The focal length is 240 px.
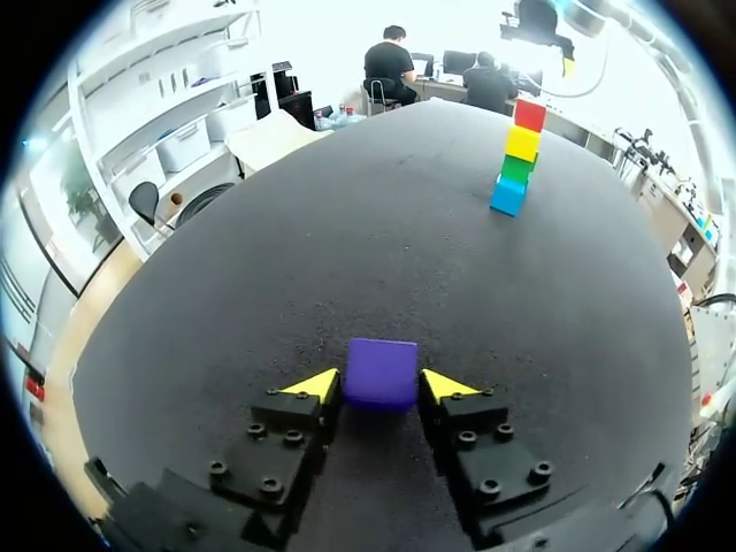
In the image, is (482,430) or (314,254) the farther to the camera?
(314,254)

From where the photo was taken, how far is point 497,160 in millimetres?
318

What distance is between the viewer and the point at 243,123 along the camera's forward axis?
1.039 meters

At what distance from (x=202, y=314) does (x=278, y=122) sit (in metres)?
1.515

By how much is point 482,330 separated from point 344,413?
0.323 ft

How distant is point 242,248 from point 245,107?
1.421m

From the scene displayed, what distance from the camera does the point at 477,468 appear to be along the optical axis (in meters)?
0.047

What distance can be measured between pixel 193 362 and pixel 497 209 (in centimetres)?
30.5

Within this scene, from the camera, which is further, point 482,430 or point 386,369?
point 386,369

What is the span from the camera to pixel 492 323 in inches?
5.81

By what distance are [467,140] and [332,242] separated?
1.133 feet

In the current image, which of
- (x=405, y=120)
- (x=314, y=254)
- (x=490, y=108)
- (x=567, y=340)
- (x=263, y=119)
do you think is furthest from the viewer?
(x=490, y=108)

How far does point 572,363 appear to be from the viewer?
122 mm

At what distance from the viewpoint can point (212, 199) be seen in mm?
749

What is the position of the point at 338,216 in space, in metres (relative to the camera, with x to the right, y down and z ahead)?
(-0.038, -0.061, 0.220)

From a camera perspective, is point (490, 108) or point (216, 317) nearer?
point (216, 317)

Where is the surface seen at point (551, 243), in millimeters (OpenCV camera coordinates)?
(173, -38, 197)

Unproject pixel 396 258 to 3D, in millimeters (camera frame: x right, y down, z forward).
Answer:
(13, -18, 186)

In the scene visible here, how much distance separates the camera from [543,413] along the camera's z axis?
0.345 ft

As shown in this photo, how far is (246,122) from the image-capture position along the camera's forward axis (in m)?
1.054

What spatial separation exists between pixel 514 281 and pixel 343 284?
0.432 feet

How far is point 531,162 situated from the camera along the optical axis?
18.3cm

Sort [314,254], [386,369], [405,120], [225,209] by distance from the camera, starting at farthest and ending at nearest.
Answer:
[405,120] > [225,209] > [314,254] > [386,369]
